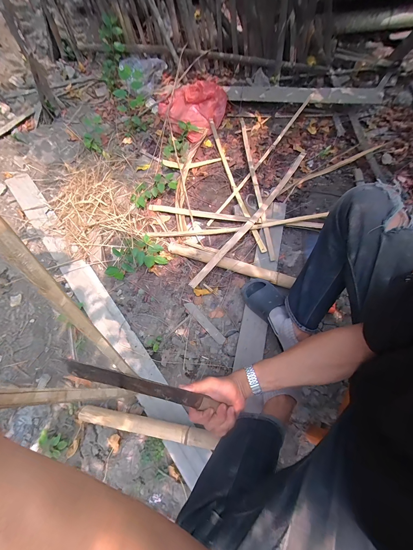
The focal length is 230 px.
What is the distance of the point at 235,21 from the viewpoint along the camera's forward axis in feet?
3.788

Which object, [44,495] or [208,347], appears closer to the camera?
[44,495]

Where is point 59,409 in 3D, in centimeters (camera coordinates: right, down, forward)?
(-50.2, 46.0, 78.6)

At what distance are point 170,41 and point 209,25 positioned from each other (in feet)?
0.692

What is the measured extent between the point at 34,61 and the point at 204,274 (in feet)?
3.920

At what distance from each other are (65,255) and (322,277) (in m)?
1.005

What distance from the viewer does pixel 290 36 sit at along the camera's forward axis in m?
1.061

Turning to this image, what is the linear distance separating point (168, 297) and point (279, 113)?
1.137 metres

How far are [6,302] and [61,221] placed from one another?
399 millimetres

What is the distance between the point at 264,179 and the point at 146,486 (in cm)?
123.0

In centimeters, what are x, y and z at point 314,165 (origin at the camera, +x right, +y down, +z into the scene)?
(51.6, -52.7, 110.3)

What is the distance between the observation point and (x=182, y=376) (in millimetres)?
821

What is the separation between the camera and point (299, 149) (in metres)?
1.159

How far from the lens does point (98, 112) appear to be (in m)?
1.320

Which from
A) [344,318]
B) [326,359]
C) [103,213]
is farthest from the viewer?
[103,213]

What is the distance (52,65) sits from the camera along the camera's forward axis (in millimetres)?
1393

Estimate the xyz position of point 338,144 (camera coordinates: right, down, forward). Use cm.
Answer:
(65.3, -64.3, 113.6)

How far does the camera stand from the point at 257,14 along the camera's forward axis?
1.071 meters

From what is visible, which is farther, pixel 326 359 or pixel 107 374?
pixel 326 359

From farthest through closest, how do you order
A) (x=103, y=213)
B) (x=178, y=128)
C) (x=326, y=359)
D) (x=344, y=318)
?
1. (x=178, y=128)
2. (x=103, y=213)
3. (x=344, y=318)
4. (x=326, y=359)

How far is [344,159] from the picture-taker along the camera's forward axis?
3.561 ft

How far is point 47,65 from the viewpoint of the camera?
138.9 cm

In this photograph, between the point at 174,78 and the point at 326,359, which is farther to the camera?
the point at 174,78
